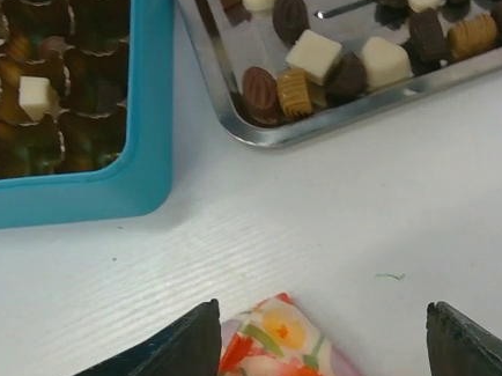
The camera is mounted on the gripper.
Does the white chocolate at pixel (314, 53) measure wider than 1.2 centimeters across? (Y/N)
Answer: Y.
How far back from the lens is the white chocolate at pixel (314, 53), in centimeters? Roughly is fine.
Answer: I'd estimate 32 centimeters.
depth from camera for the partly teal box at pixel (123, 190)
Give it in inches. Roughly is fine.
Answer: About 11 inches.
